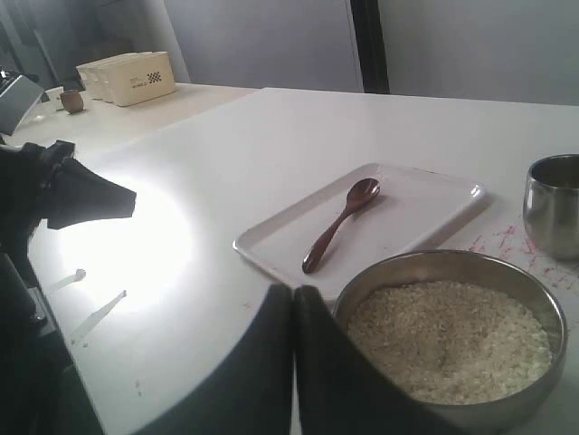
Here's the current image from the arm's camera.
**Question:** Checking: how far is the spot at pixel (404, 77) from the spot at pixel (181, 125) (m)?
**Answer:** The segment joining the spot at pixel (404, 77) and the spot at pixel (181, 125) has a length of 0.681 meters.

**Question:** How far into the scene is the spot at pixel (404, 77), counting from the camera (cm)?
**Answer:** From the viewpoint of this photo, the spot at pixel (404, 77) is 135.6 centimeters away.

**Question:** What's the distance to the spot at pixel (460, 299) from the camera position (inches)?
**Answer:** The depth of the spot at pixel (460, 299) is 13.0 inches.

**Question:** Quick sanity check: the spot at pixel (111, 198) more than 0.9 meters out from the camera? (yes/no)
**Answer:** no

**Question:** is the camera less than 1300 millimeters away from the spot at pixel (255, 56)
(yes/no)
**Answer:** no

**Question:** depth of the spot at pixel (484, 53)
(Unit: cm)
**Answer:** From the lens, the spot at pixel (484, 53) is about 113.8 centimeters away.

